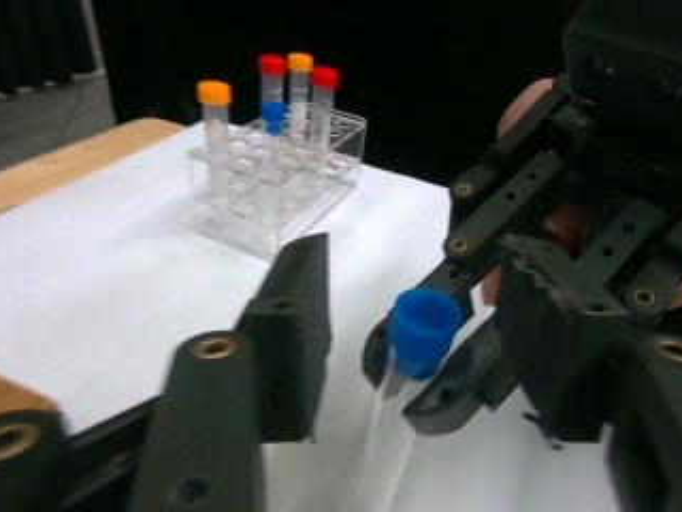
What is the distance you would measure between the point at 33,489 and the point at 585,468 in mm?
279

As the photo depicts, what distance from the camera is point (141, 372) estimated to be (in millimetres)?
279

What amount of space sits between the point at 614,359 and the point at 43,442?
0.079m

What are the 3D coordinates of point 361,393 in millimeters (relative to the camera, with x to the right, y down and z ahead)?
(13, 83, 280)

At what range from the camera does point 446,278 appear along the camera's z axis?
0.139m

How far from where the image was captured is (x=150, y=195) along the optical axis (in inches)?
17.18

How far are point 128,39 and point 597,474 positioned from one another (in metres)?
1.466

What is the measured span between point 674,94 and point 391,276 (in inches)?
10.47

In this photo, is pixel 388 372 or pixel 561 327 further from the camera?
pixel 388 372

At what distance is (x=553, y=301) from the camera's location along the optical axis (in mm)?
74

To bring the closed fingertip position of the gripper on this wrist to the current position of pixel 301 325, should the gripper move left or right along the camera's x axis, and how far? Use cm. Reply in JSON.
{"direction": "left", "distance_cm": 2.4}

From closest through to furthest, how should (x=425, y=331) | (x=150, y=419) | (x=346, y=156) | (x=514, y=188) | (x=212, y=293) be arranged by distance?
1. (x=150, y=419)
2. (x=425, y=331)
3. (x=514, y=188)
4. (x=212, y=293)
5. (x=346, y=156)

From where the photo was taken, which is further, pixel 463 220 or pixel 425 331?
pixel 463 220

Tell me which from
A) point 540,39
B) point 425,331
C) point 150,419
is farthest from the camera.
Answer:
point 540,39

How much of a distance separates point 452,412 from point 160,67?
1.456 meters

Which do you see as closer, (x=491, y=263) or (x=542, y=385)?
(x=542, y=385)

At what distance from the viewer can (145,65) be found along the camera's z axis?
1.347 meters

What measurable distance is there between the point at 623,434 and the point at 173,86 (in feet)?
4.908

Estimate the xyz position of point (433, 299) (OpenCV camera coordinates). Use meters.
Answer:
(0.022, 0.010, 0.109)

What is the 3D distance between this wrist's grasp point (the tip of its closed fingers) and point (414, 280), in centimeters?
26.4

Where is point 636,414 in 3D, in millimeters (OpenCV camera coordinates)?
(42, 23, 62)

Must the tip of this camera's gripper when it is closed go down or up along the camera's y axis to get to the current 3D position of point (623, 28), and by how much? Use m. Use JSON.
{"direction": "up", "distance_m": 0.068}

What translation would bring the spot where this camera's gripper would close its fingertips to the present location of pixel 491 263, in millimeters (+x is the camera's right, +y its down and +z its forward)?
(31, -4, 35)

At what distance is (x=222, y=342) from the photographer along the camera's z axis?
0.073 m

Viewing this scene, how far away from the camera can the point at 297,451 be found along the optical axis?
0.247 metres

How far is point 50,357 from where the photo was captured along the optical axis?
0.283m

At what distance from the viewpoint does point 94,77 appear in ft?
7.921
